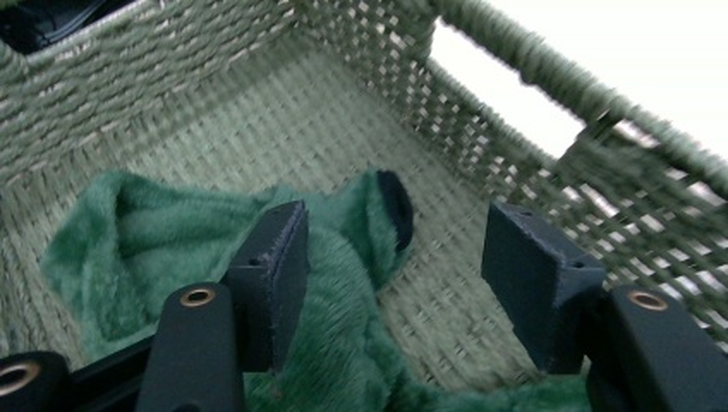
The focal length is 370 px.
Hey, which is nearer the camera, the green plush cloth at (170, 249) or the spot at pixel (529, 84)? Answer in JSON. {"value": "spot at pixel (529, 84)"}
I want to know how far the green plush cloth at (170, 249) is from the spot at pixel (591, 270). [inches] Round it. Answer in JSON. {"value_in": 8}
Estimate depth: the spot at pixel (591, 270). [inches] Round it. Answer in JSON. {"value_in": 3}
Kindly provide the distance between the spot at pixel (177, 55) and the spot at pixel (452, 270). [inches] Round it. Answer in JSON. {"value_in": 9}
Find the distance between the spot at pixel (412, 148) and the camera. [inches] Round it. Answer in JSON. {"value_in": 10}
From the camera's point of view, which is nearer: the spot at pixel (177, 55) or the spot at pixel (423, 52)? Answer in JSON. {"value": "spot at pixel (423, 52)"}
